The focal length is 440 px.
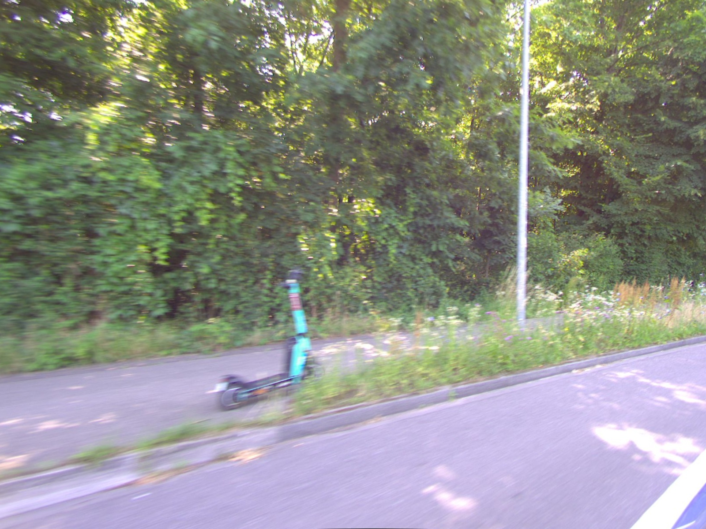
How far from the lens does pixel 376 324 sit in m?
8.87

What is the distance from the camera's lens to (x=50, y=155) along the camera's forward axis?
6.93 m

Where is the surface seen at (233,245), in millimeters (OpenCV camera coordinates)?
(-2144, -323, 7988)

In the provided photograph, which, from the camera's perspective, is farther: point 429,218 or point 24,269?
point 429,218

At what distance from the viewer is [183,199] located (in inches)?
271

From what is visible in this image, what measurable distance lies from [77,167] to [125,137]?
2.56ft

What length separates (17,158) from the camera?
6.87 m

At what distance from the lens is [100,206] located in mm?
6704

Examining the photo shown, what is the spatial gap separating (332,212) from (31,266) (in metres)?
5.00

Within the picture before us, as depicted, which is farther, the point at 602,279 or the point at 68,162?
the point at 602,279

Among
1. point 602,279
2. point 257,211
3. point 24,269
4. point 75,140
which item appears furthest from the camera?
point 602,279

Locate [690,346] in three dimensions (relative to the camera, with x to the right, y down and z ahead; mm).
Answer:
(6033, 1415, 7553)

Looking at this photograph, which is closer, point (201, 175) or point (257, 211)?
point (201, 175)

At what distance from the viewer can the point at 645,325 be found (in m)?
7.68

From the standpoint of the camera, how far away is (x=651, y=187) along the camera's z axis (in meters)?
15.2

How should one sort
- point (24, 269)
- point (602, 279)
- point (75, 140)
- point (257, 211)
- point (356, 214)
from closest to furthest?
point (24, 269), point (75, 140), point (257, 211), point (356, 214), point (602, 279)

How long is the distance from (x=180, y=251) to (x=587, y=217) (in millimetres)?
16006

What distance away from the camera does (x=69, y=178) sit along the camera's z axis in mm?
6490

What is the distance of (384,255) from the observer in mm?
10010

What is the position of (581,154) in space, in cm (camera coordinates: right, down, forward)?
(967, -446, 1800)

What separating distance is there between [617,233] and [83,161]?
16913 millimetres

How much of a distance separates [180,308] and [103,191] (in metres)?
2.22

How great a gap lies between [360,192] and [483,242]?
496 cm
